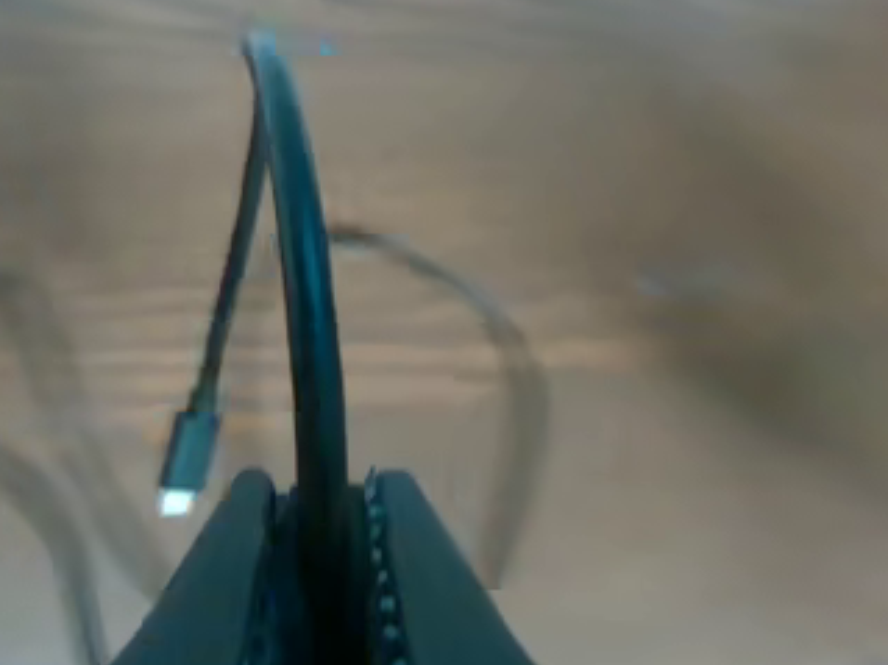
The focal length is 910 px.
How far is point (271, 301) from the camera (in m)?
0.435
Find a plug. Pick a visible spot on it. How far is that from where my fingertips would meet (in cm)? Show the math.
Where the fingertips would meet: at (317, 521), depth: about 9.5 cm
Plug: at (193, 424), depth: about 39.8 cm
Ahead = object depth - fingertip depth = 39.8 - 9.5 = 30.3 cm
Right of the fingertips: about -5.8 cm
Down from the fingertips: about 6.4 cm
Total distance = sqrt(ahead^2 + right^2 + down^2) = sqrt(30.3^2 + (-5.8)^2 + 6.4^2) = 31.5 cm
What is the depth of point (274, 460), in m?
0.405
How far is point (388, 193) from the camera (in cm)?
48.6
